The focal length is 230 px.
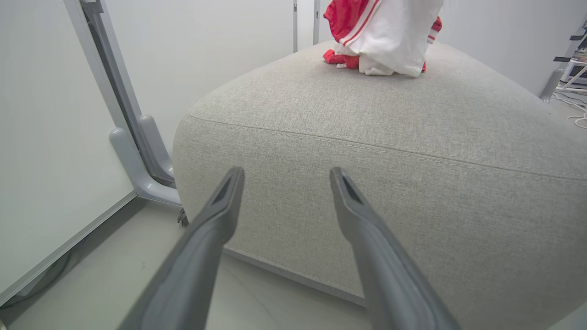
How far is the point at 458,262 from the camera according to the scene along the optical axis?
0.218m

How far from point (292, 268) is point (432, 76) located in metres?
0.350

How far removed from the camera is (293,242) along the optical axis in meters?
0.298

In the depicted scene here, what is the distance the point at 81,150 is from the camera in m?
0.434

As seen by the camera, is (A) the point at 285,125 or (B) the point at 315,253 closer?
(A) the point at 285,125

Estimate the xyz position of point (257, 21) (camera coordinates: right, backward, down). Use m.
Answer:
(-0.154, -0.949, -0.586)

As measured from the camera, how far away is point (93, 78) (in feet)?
1.418

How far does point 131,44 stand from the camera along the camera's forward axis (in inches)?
19.27

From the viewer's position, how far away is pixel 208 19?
27.25 inches

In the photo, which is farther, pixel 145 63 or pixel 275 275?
pixel 145 63

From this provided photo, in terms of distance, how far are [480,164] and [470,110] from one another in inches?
3.00

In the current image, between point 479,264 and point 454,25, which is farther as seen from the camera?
point 454,25

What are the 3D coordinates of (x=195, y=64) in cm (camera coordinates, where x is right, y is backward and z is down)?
(-30.1, -67.8, -28.7)

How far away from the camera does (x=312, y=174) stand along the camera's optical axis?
244mm

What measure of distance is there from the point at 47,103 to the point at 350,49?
0.521 metres

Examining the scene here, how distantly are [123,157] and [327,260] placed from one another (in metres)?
0.520

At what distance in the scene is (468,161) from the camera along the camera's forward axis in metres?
0.201
